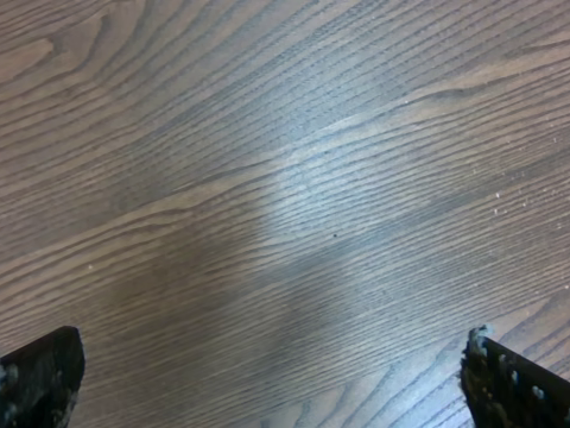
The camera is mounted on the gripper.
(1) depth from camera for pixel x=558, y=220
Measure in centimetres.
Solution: about 26.1 centimeters
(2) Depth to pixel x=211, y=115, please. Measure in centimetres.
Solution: about 24.7 centimeters
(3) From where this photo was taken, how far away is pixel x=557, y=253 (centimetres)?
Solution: about 26.2 centimeters
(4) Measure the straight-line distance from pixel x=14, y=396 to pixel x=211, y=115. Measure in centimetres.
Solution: about 20.2 centimeters
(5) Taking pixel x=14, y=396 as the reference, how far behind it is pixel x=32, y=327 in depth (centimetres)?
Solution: about 17.7 centimeters
